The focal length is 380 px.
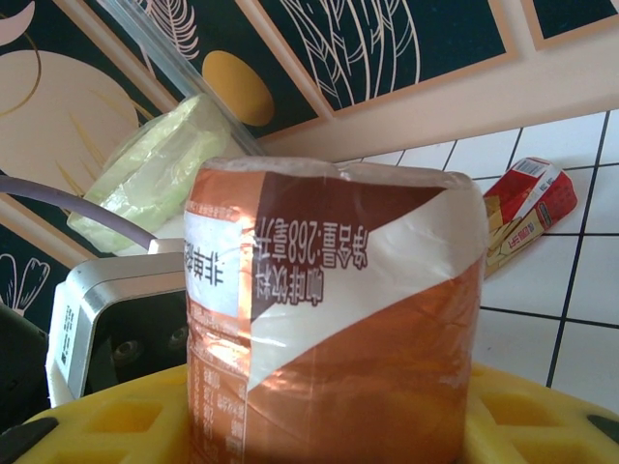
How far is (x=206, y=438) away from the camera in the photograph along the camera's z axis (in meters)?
0.063

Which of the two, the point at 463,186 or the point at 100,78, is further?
the point at 100,78

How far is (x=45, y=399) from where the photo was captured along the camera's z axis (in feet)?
0.590

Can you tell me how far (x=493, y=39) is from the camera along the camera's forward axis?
481mm

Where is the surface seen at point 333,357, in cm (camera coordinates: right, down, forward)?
(0.4, 1.8, 5.6)

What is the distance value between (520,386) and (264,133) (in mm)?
854

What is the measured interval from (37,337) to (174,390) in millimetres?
151

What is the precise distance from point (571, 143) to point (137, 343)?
542mm

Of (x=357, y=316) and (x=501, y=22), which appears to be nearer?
(x=357, y=316)

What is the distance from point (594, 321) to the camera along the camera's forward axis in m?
0.332

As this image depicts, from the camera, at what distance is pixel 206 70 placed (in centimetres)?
79.0

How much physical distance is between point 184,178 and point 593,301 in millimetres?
445

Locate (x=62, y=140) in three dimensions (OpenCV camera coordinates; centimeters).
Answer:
(-44.0, -17.0, 67.4)

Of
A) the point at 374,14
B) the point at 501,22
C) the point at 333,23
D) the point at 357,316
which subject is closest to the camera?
the point at 357,316

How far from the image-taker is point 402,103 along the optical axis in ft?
2.052

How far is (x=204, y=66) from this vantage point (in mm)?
782

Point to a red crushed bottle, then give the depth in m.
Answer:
[527, 212], 0.384 m

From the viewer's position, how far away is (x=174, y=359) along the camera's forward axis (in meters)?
0.134
